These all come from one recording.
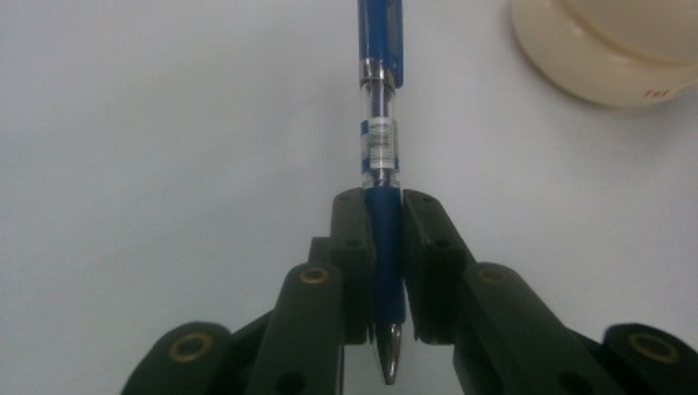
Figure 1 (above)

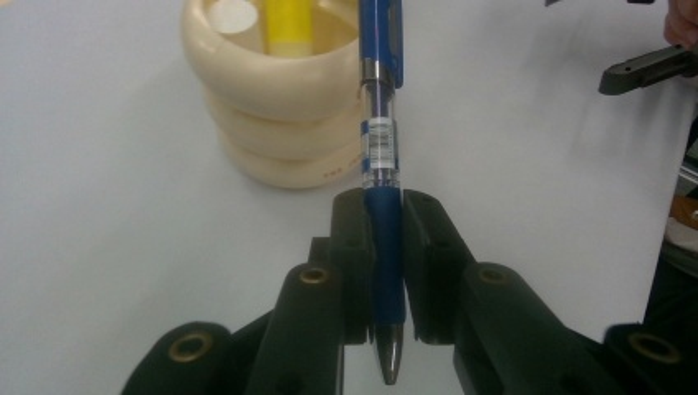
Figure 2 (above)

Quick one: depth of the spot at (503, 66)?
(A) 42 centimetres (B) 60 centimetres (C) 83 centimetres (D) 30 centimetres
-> D
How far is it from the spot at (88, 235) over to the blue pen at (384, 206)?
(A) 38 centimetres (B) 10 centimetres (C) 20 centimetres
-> C
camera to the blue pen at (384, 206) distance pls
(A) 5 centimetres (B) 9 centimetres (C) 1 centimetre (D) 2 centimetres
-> B
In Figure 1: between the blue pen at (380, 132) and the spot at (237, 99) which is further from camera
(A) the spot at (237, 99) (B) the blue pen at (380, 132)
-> A
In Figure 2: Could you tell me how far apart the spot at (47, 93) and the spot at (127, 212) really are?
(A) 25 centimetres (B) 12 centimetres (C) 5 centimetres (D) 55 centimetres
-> B
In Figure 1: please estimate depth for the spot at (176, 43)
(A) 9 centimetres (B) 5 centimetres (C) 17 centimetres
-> C
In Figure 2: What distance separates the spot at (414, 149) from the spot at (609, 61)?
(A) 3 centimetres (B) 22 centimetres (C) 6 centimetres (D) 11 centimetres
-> B
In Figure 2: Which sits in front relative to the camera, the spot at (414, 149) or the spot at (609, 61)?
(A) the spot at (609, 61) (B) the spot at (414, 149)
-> B
